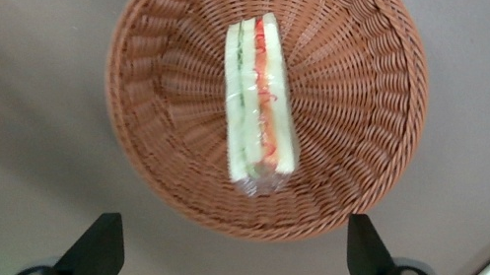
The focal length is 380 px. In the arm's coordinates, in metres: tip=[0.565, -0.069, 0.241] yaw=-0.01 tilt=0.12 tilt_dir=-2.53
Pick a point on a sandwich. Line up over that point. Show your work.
Sandwich: pixel (261, 103)
Going straight down, the gripper lands at: (267, 122)
Error right in the image ≈ -0.005 m
Error up in the image ≈ 0.013 m
Image right, in the arm's axes = (cos(yaw), sin(yaw)) = (cos(-0.01), sin(-0.01)) = (1.000, -0.010)
Image up, in the arm's axes = (-sin(yaw), cos(yaw)) = (0.010, 1.000)
Move = error right · image right + error up · image up = -0.005 · (1.000, -0.010) + 0.013 · (0.010, 1.000) = (-0.005, 0.013) m
Goal = tip + move = (0.565, -0.069) + (-0.005, 0.013) = (0.560, -0.056) m
Length of the move = √((-0.005)² + 0.013²) = 0.014 m
Lined up to begin with (within 0.02 m)? 0.014 < 0.02, so yes
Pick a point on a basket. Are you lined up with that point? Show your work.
Basket: pixel (363, 52)
Going straight down, the gripper lands at: (267, 122)
Error right in the image ≈ 0.085 m
Error up in the image ≈ 0.044 m
Image right, in the arm's axes = (cos(yaw), sin(yaw)) = (cos(-0.01), sin(-0.01)) = (1.000, -0.010)
Image up, in the arm's axes = (-sin(yaw), cos(yaw)) = (0.010, 1.000)
Move = error right · image right + error up · image up = 0.085 · (1.000, -0.010) + 0.044 · (0.010, 1.000) = (0.085, 0.043) m
Goal = tip + move = (0.565, -0.069) + (0.085, 0.043) = (0.650, -0.026) m
Length of the move = √(0.085² + 0.043²) = 0.095 m
Lined up (within 0.02 m)? 0.095 ≥ 0.02, so no
